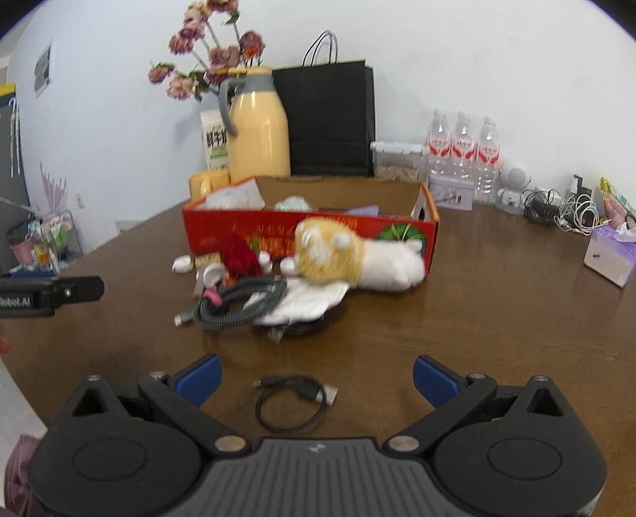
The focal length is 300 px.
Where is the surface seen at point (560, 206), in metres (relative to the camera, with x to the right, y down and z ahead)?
(0.605, -0.202, 0.535)

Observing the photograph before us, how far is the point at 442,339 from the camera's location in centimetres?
24.6

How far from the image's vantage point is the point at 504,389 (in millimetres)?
80

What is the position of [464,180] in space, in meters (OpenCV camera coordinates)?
(0.332, -0.244, 0.588)

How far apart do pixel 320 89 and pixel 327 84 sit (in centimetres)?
2.0

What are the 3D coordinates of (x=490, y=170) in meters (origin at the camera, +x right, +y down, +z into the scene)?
(0.413, -0.281, 0.587)

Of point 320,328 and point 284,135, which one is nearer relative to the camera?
point 320,328

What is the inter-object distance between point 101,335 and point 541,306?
501mm

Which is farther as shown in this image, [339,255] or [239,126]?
[239,126]

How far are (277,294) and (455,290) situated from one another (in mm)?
202

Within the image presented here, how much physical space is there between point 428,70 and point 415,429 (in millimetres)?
793

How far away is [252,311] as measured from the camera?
9.18 inches

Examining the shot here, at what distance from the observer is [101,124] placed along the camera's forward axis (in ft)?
3.08

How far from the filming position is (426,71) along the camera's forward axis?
55.5 centimetres

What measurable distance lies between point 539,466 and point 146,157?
4.292 feet

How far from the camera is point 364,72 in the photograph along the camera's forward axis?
0.52m

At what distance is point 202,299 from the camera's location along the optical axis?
0.886ft

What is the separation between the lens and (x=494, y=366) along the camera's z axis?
21.2 cm

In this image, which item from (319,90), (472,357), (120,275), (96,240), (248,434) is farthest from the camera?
(96,240)

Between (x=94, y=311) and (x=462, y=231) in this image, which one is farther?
(x=462, y=231)

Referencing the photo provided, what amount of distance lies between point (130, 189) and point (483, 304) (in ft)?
4.48

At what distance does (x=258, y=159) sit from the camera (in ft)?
1.88

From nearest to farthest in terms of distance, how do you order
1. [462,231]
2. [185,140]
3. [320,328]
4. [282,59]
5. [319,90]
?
1. [320,328]
2. [462,231]
3. [319,90]
4. [282,59]
5. [185,140]
